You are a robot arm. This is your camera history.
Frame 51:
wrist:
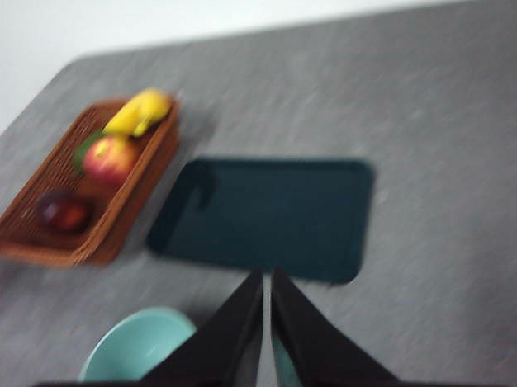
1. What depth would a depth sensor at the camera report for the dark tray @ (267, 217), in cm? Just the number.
44.1
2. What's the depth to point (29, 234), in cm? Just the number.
52.6
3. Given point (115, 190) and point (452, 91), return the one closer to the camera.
point (452, 91)
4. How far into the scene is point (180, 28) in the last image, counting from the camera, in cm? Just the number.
79.5
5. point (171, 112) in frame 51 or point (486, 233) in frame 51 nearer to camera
point (486, 233) in frame 51
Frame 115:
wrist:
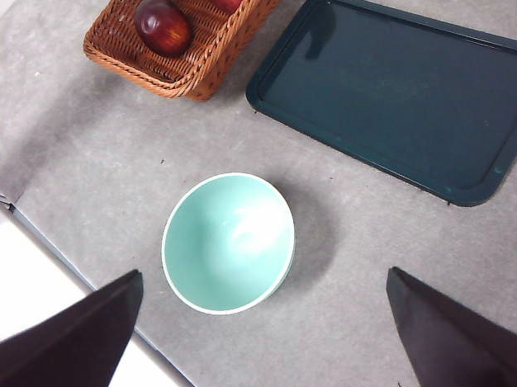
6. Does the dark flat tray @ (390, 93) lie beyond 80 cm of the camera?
nope
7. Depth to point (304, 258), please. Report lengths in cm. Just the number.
34.0
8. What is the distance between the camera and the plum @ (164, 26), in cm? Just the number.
42.8
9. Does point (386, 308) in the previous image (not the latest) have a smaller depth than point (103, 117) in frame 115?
yep
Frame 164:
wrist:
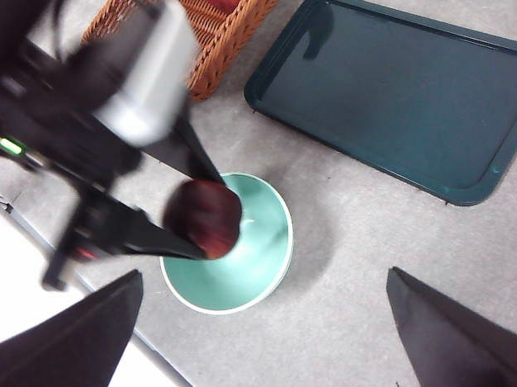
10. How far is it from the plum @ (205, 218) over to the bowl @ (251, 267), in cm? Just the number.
12.7
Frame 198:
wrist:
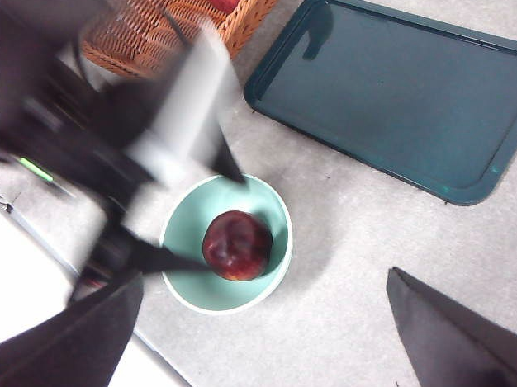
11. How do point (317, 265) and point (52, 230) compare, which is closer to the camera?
point (317, 265)
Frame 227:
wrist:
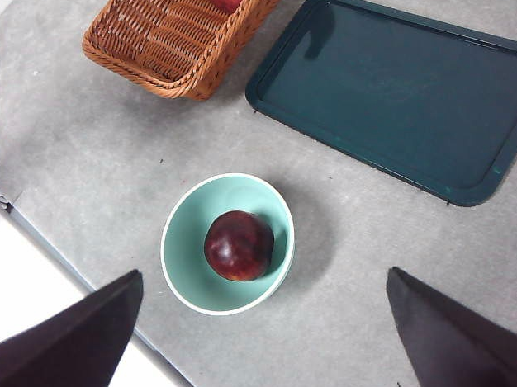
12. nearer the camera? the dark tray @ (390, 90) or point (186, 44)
dark tray @ (390, 90)
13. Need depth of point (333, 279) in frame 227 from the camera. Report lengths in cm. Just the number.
32.5
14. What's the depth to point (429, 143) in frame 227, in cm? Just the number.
33.4
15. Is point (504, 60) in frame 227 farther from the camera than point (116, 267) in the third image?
nope
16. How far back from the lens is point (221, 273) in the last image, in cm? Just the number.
31.3
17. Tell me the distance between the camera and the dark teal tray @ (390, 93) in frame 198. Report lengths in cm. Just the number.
36.3
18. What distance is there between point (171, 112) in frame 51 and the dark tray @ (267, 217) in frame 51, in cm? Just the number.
21.3
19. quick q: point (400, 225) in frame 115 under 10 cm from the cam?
nope
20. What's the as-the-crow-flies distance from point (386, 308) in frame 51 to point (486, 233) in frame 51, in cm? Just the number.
11.9
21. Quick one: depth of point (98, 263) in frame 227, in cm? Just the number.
41.0
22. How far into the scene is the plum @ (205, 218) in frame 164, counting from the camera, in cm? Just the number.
23.9
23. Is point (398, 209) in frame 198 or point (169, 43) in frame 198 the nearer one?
point (398, 209) in frame 198
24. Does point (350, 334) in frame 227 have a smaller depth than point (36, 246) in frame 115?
yep
